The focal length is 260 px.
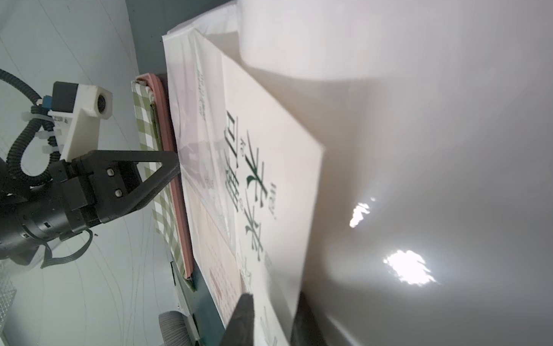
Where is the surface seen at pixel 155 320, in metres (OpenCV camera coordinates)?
(-0.389, 0.439, 0.809)

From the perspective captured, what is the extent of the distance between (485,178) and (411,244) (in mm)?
24

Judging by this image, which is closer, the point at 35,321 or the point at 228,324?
the point at 228,324

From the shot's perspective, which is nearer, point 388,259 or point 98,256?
point 388,259

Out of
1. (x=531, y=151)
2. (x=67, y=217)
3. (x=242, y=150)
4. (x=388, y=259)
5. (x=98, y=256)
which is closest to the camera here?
(x=531, y=151)

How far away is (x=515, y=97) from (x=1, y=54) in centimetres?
70.9

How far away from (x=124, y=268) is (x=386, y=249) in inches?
31.93

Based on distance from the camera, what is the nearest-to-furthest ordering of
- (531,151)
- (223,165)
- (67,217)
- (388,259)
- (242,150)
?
(531,151)
(388,259)
(242,150)
(223,165)
(67,217)

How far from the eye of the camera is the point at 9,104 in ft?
1.535

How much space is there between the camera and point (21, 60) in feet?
1.508

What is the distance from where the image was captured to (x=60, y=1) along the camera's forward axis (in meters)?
0.463

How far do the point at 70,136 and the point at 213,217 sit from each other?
17.7 cm

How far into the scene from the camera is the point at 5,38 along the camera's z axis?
0.440 m

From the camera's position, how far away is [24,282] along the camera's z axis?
0.585 m

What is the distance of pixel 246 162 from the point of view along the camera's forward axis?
0.104 metres

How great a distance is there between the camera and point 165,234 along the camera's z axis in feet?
1.709

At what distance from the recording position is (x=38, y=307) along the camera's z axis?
61.8cm

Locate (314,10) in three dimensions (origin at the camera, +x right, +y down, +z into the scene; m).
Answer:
(0.009, -0.037, 0.062)

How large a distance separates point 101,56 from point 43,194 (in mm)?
420

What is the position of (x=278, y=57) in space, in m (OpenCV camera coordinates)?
(0.001, -0.033, 0.076)

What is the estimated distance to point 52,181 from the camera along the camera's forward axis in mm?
231

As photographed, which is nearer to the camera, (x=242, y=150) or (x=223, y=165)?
(x=242, y=150)
